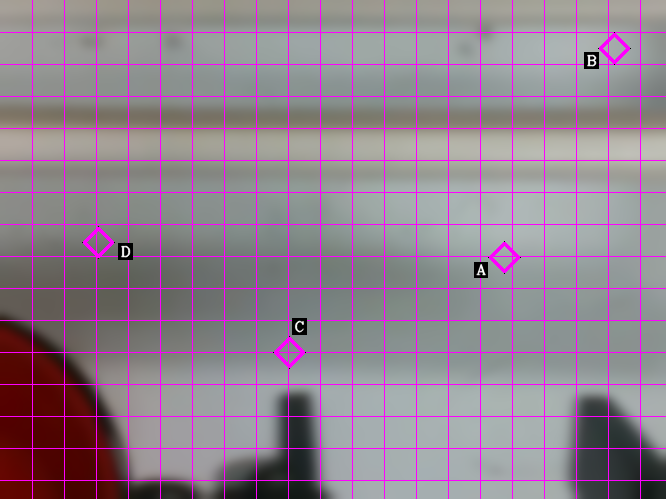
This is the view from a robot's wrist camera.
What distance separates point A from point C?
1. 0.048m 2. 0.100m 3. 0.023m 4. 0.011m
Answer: 2
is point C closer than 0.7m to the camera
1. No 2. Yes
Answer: 2
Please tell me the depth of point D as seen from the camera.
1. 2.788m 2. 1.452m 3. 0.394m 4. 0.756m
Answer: 3
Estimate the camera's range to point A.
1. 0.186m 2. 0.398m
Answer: 2
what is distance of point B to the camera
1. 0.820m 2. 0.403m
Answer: 2
